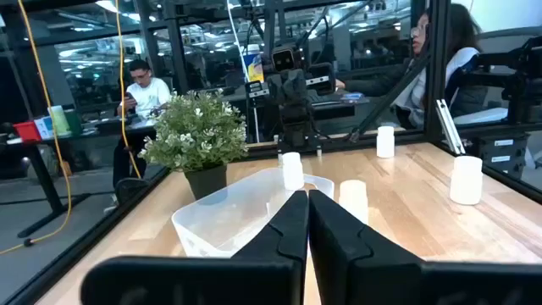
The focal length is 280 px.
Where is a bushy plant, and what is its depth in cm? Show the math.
Pixel: (200, 126)
Edges: (157, 133), (245, 127)
Apparent span = sqrt((245 - 157)**2 + (133 - 127)**2) = 88 px
True span ~ 15.6 cm
Distance = focal length * true span / apparent span = 280 * 15.6 / 88 = 49.6 cm
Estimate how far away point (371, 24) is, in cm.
292.7
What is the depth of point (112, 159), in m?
3.40
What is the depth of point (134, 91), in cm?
262.5
